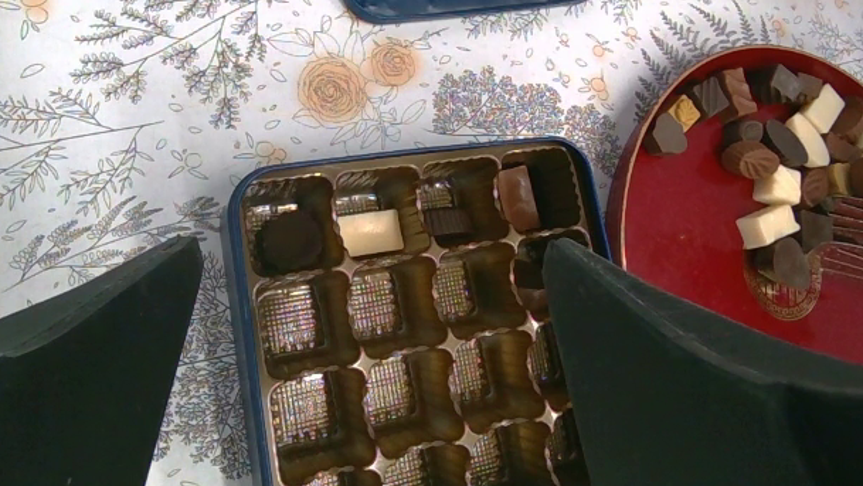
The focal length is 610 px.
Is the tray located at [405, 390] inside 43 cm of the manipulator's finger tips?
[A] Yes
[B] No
[A] Yes

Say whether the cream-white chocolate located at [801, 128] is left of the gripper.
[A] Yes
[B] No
[B] No

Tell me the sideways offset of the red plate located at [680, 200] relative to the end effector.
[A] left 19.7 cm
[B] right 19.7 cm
[B] right 19.7 cm

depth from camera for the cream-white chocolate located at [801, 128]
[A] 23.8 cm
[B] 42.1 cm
[B] 42.1 cm

